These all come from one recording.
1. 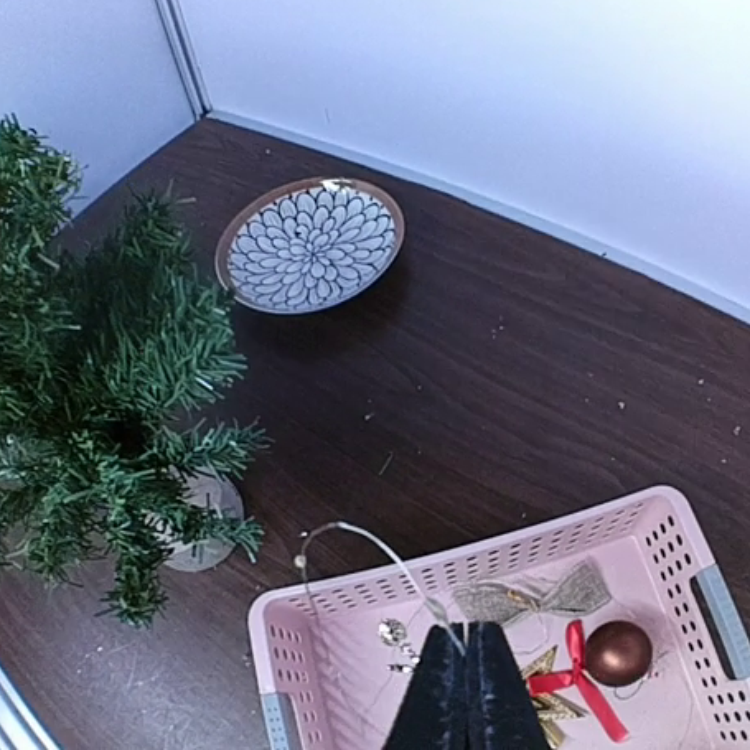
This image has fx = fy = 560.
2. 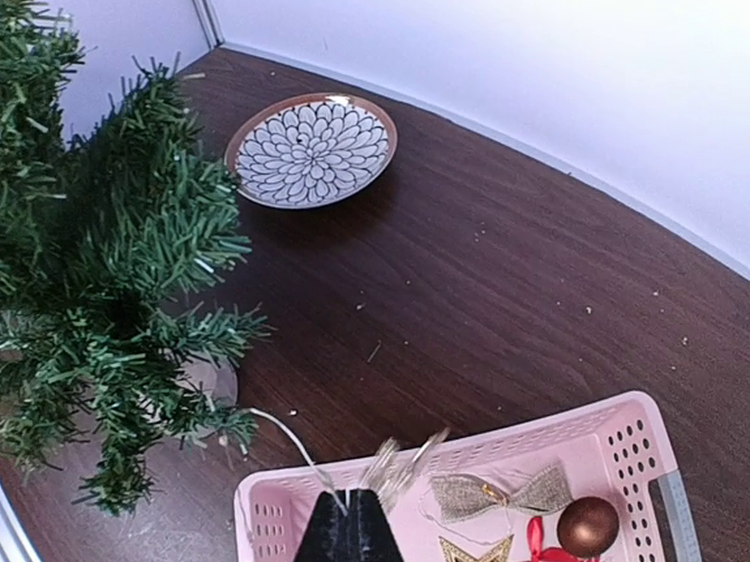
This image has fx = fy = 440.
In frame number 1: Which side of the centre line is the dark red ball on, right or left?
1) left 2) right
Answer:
2)
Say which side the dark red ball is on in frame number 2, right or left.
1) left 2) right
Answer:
2)
